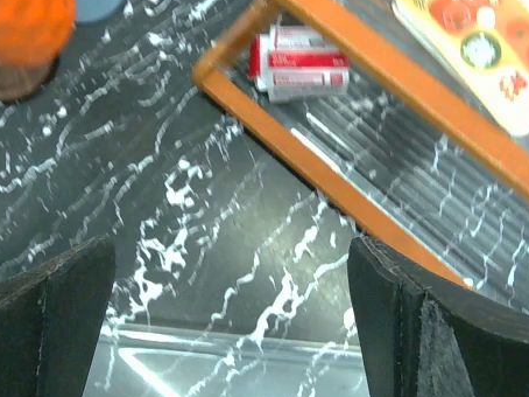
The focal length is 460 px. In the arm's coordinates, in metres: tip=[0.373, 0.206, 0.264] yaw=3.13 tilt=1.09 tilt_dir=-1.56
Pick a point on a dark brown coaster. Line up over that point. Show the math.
Dark brown coaster: pixel (5, 77)
Where the gripper would land: (253, 273)
Offset right in the picture ≈ -0.228 m
Offset up in the picture ≈ 0.177 m
Picture right, in the arm's axes = (cos(yaw), sin(yaw)) = (cos(3.13), sin(3.13)) = (-1.000, 0.012)
Picture up, in the arm's axes = (-sin(yaw), cos(yaw)) = (-0.012, -1.000)
Move = offset right × picture right + offset up × picture up = -0.228 × (-1.000, 0.012) + 0.177 × (-0.012, -1.000) = (0.226, -0.180) m
New position = tip + move = (0.373, 0.206) + (0.226, -0.180) = (0.599, 0.026) m
Length of the move = √(0.226² + (-0.180)²) = 0.289 m
Already lined up (within 0.02 m)? 0.289 ≥ 0.02, so no
